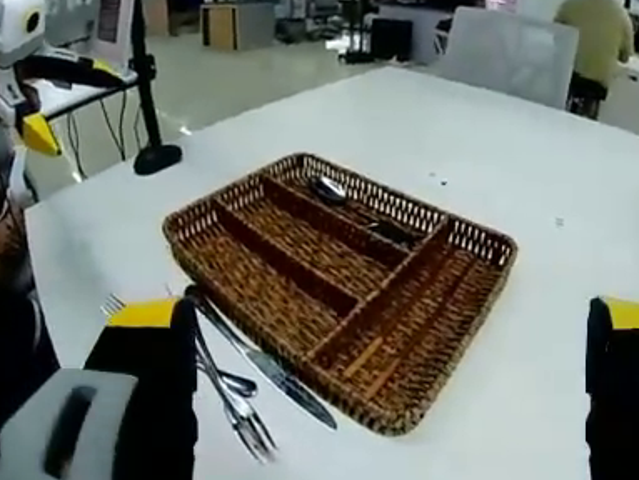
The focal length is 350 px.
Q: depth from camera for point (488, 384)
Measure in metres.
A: From where the picture was taken, point (488, 384) is about 0.288 metres away.
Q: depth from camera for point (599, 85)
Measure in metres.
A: From where the picture was taken, point (599, 85) is about 1.504 metres away.
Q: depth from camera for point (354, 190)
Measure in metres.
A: From where the picture was taken, point (354, 190) is about 0.496 metres away.
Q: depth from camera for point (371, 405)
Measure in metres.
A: From where the picture was taken, point (371, 405) is about 0.243 metres away.
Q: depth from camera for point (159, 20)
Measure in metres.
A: From where the picture was taken, point (159, 20) is about 5.139 metres away.
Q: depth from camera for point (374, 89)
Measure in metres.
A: From where the picture was taken, point (374, 89) is about 0.918 metres away.
